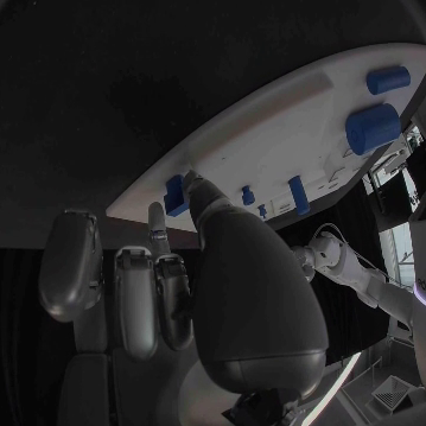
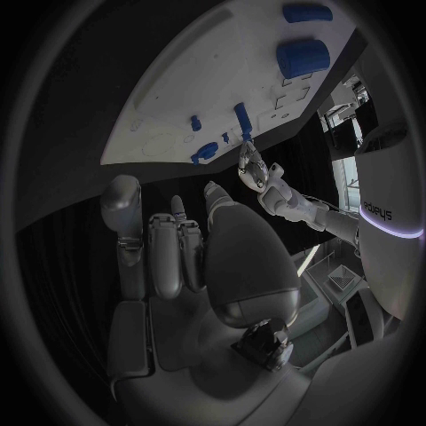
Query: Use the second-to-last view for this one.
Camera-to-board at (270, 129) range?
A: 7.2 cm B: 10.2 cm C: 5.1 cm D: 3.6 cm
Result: B
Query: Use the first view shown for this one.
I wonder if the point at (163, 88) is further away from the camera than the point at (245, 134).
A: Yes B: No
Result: B
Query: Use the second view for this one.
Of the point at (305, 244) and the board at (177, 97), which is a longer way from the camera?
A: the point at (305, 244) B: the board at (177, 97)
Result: A
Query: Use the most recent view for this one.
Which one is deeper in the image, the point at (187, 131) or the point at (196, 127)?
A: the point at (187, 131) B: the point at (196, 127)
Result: A
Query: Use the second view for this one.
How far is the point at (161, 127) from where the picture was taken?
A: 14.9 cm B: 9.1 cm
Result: A
